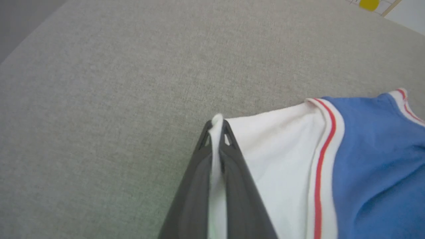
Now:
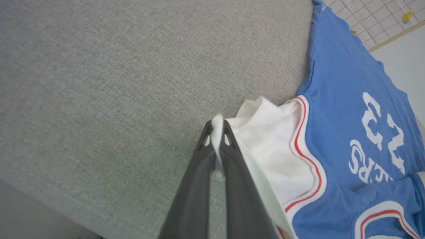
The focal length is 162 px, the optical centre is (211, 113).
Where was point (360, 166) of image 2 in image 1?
out of view
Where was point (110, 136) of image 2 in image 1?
out of view
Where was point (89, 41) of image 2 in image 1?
[97, 202]
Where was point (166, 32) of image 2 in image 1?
[164, 154]
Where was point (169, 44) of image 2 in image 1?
[171, 168]
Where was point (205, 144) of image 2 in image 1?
on the gripper
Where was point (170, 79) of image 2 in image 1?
hidden
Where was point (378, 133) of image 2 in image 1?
out of view
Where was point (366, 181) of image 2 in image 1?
out of view
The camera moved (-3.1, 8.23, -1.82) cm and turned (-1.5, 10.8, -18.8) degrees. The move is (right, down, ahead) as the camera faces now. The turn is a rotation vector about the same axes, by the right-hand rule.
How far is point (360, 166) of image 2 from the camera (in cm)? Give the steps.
In image 1: out of view, so can't triangulate
Estimated depth ≈ 18.9 cm
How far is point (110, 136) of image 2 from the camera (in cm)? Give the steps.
In image 1: out of view, so can't triangulate
Estimated depth ≈ 10.9 cm
